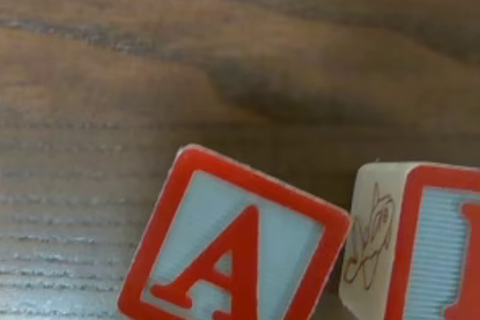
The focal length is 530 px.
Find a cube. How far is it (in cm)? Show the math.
Position in the image: (241, 241)
Endpoints: (148, 224), (318, 299)
Span in pixels = √((318 - 148)² + (299 - 224)²) = 186 px
Actual span ≈ 3.0 cm
Depth = focal length × actual span / span in pixels = 530 × 3.0 / 186 = 8.5 cm
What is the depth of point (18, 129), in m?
0.112
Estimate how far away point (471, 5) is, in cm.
10.9
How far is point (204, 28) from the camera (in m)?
0.110
